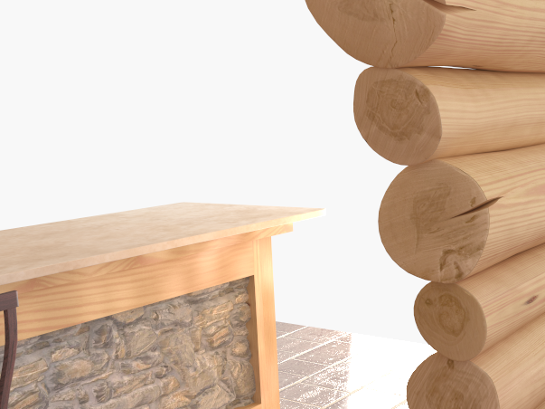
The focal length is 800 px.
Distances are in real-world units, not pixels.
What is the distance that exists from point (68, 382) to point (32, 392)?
0.17m

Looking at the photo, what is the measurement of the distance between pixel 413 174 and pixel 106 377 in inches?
69.9

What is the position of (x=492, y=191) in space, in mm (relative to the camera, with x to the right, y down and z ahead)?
(778, -47, 2795)

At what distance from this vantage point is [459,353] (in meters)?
2.93

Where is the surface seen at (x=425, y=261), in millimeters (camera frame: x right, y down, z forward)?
(568, 210, 2942)

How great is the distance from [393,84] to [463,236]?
1.95ft

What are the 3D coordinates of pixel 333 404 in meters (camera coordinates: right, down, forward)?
(0.38, 1.25, 4.97)

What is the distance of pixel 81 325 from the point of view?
144 inches

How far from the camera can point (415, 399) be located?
124 inches

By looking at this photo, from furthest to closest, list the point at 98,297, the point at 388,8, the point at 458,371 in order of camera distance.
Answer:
the point at 98,297, the point at 458,371, the point at 388,8

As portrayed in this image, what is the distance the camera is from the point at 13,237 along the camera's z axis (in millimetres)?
4111

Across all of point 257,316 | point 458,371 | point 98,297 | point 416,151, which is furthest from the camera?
point 257,316

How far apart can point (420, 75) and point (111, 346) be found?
1.95 metres

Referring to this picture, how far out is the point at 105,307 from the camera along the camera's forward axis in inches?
144

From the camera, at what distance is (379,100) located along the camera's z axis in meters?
2.79

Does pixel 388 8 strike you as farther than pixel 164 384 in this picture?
No

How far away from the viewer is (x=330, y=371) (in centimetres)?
562

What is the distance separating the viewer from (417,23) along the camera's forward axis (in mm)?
2517

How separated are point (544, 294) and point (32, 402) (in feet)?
7.19

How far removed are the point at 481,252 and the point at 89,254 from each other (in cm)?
165

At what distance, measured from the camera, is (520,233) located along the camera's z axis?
2988 millimetres

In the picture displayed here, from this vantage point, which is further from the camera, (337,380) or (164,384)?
(337,380)

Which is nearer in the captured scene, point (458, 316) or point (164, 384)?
point (458, 316)
